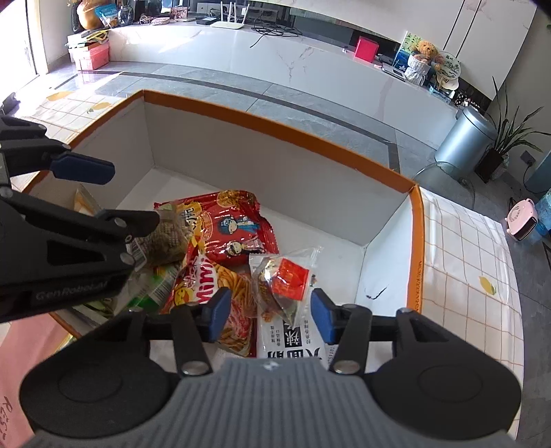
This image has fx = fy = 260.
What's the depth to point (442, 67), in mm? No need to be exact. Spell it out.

one thousand fifty-four millimetres

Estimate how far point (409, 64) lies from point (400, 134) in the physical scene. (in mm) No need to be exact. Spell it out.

four hundred fifty-eight millimetres

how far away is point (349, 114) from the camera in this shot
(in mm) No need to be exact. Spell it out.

one thousand three hundred eleven millimetres

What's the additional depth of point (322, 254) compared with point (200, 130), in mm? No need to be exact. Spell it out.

forty-one millimetres

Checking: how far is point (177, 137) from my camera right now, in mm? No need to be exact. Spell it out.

two hundred fifty-four millimetres

